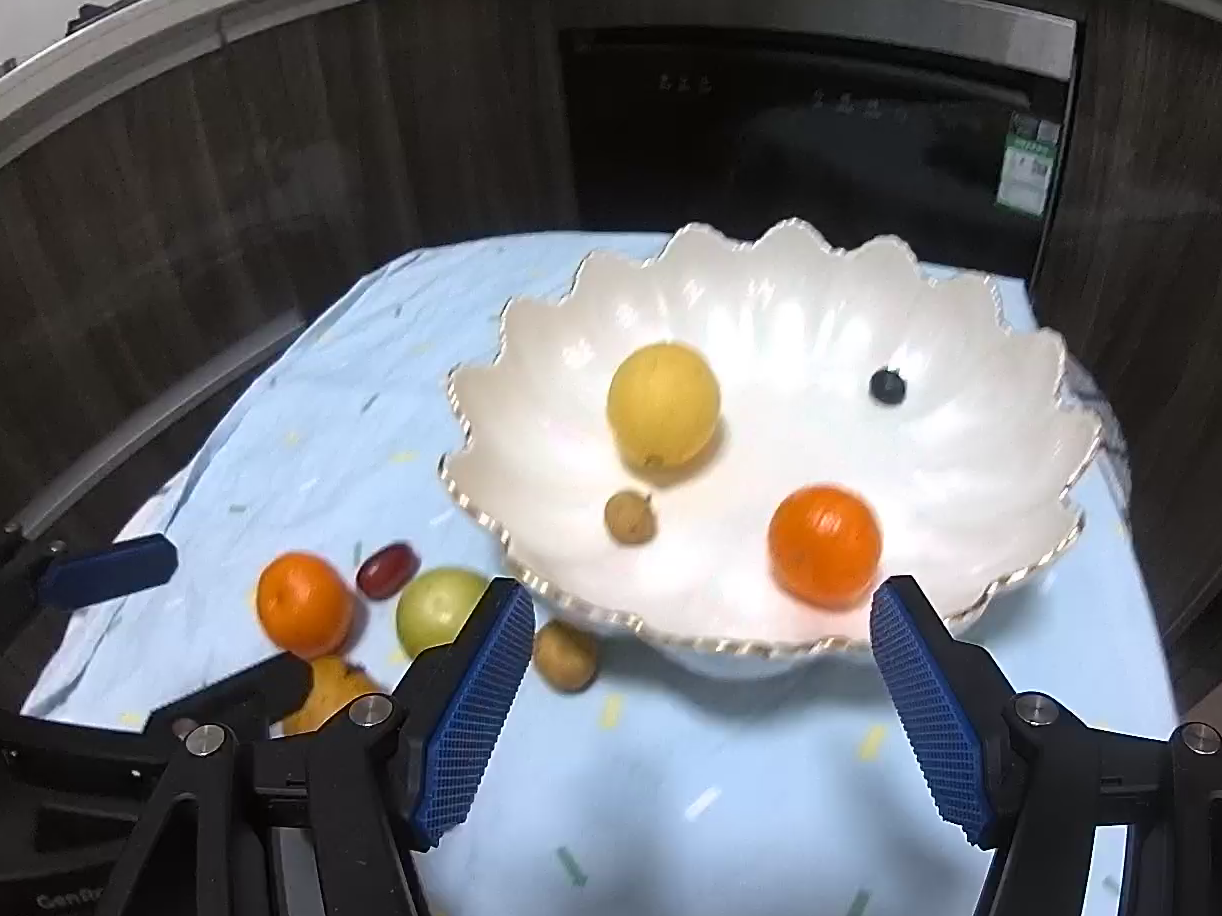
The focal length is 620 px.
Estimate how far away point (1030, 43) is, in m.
0.36
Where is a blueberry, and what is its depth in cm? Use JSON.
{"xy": [889, 386], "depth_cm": 32.0}
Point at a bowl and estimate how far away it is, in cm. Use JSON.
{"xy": [967, 472], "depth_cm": 27.3}
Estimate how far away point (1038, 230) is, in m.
0.45
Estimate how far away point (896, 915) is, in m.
0.14
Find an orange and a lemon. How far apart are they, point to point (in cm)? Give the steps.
Orange: pixel (822, 530), depth ≈ 21.6 cm
Lemon: pixel (661, 390), depth ≈ 26.9 cm
Gap across the image ≈ 8.1 cm
Depth gap = 26.9 − 21.6 = 5.3 cm
Total distance = √(gap across the image² + depth gap²) = √(8.1² + 5.3²) = 9.7 cm
